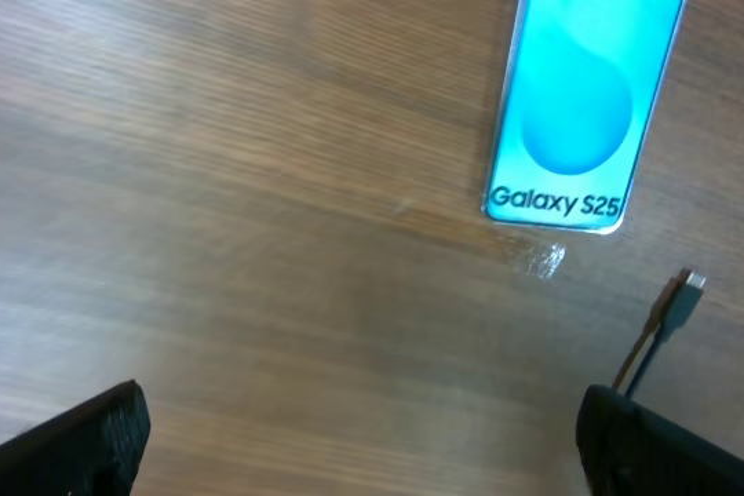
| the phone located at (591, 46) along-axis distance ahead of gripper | 0.14 metres. |
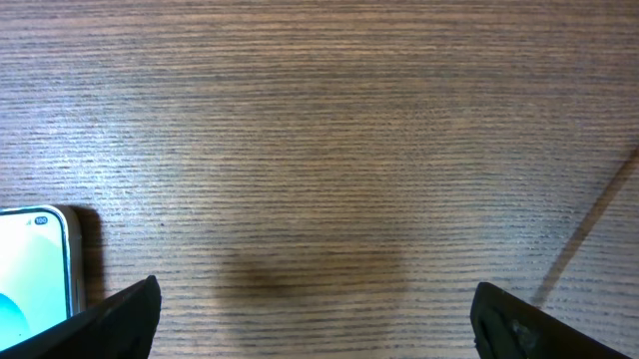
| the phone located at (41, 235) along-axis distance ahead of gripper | 0.02 metres. |
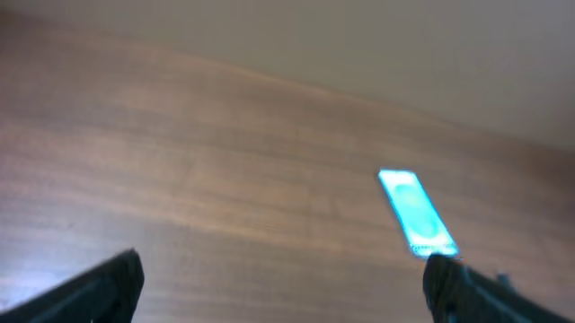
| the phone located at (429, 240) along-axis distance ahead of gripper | 0.23 metres. |
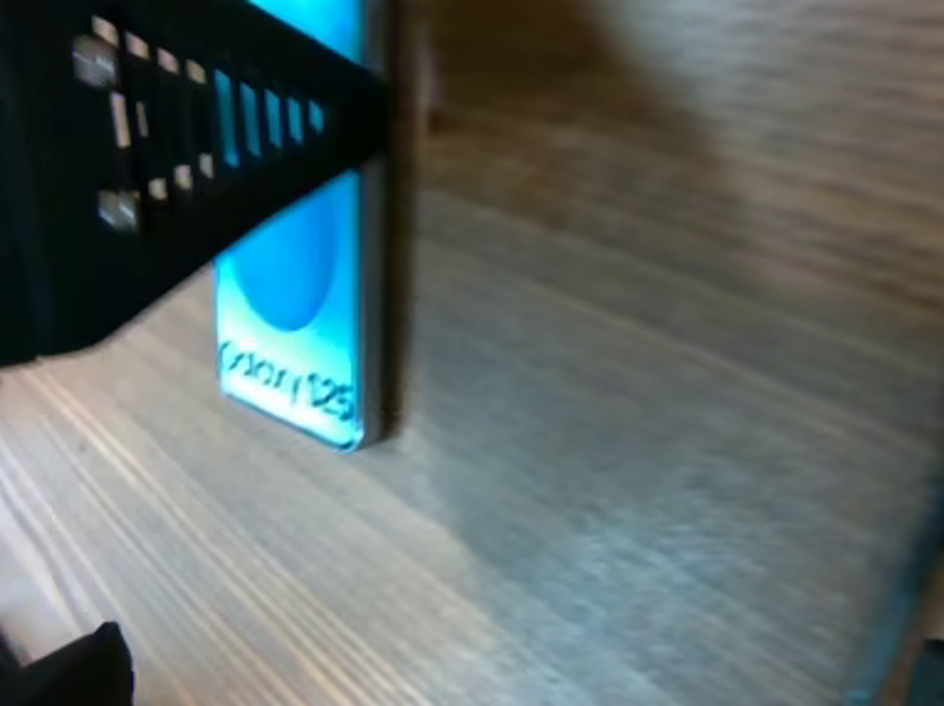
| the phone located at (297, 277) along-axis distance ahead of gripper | 0.11 metres. |
